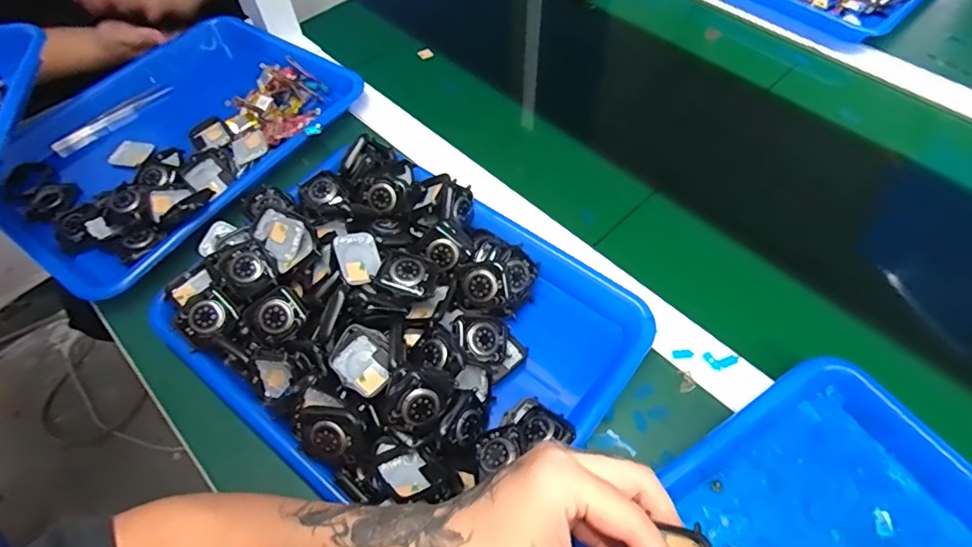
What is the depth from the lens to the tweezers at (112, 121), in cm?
61.5
